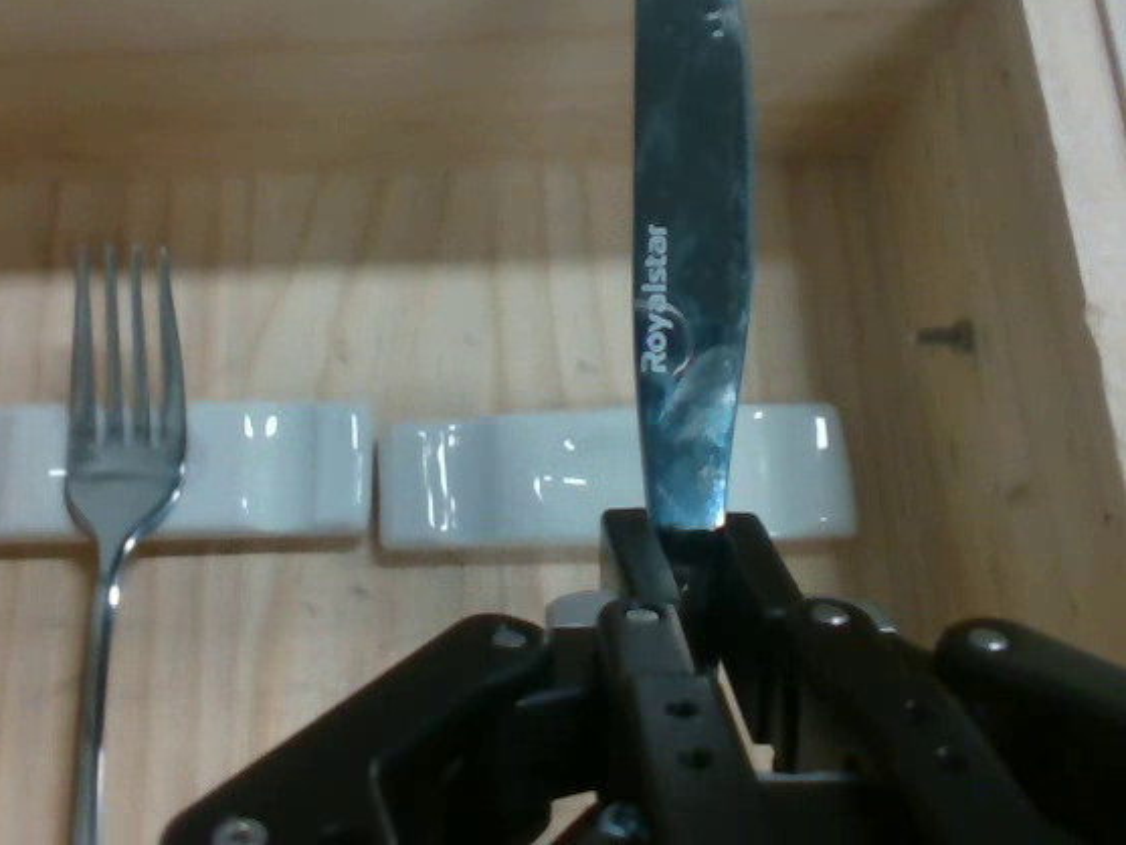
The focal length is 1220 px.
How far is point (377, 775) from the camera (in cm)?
10.8
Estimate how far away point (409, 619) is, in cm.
29.7
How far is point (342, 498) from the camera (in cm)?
29.7
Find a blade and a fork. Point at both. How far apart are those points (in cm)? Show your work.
Blade: pixel (692, 257), depth ≈ 17.5 cm
Fork: pixel (126, 455), depth ≈ 29.7 cm
Gap across the image ≈ 12.2 cm
Depth gap = 29.7 − 17.5 = 12.2 cm
Total distance = √(gap across the image² + depth gap²) = √(12.2² + 12.2²) = 17.3 cm
